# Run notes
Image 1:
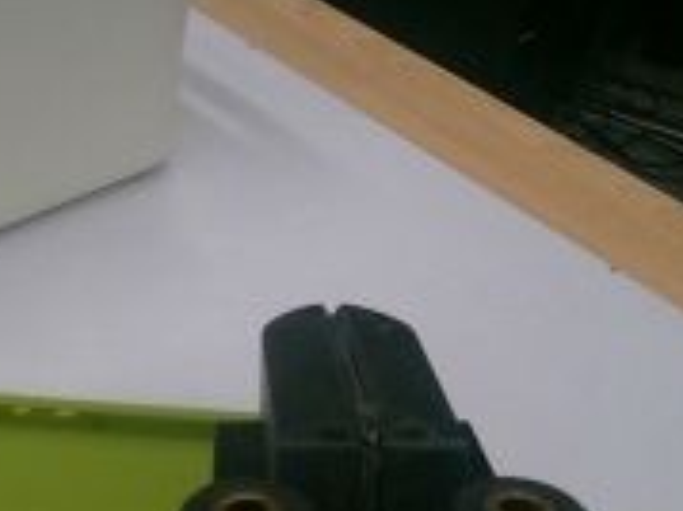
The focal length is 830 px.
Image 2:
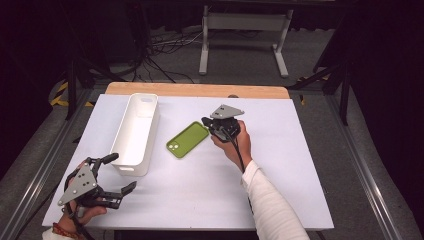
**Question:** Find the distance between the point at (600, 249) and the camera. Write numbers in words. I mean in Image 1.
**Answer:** Thirty-six centimetres

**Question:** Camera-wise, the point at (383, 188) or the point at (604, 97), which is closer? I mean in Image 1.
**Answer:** The point at (383, 188)

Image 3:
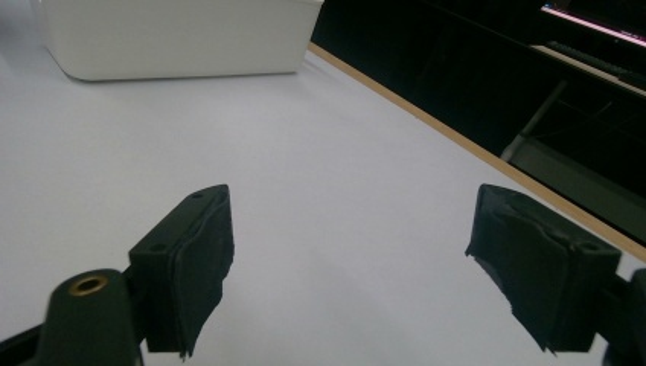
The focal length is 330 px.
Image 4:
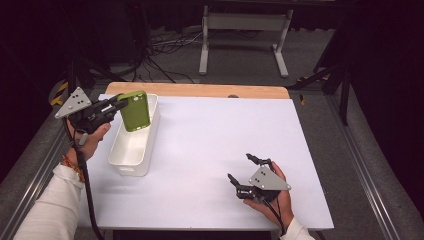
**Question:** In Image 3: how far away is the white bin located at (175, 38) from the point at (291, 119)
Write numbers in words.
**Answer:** Thirteen centimetres

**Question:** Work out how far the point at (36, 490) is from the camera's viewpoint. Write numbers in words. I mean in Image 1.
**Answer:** Twenty centimetres

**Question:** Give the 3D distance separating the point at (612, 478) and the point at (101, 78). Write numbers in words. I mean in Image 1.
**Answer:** Twenty centimetres

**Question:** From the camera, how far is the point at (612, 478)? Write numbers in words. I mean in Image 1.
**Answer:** Twenty-five centimetres

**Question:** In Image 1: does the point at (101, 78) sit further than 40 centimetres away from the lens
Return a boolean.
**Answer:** False

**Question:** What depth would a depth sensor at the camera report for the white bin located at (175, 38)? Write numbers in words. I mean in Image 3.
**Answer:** Thirty centimetres

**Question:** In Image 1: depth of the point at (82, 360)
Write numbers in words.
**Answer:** Twenty-four centimetres

